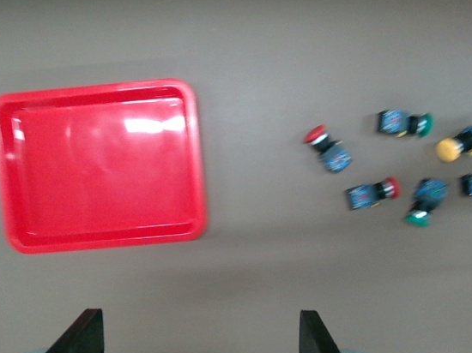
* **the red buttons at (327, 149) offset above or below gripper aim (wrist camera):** Up 9.7 cm
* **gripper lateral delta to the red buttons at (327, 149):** Right 18.0 cm
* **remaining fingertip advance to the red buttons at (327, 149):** 38.9 cm
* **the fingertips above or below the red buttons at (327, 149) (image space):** Below
